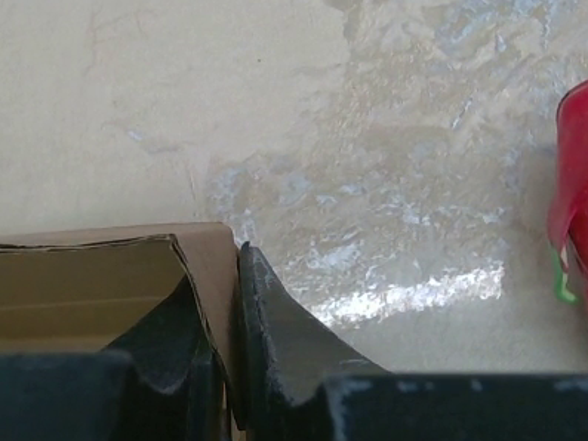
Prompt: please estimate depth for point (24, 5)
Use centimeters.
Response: 32.8

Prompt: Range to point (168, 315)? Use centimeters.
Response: 9.6

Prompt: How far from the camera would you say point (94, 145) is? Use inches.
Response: 11.6

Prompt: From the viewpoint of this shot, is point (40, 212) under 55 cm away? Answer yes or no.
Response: Yes

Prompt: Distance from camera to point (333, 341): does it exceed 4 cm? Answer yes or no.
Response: Yes

